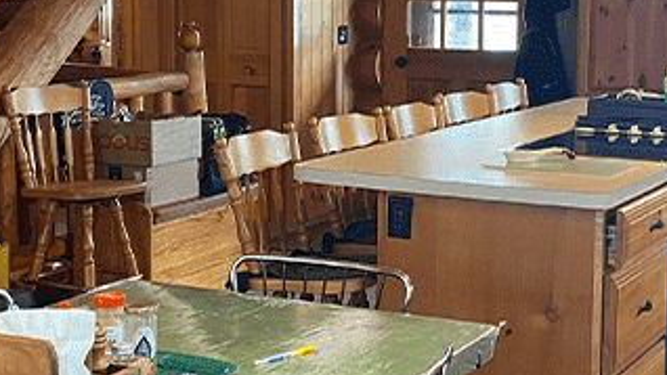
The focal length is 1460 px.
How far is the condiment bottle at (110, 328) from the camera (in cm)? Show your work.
Edges: (100, 291), (99, 366)
True span ~ 14.1 cm
Span in pixels = sqrt((100 - 99)**2 + (366 - 291)**2) = 75 px
Distance = focal length * true span / span in pixels = 1460 * 14.1 / 75 = 274.5 cm
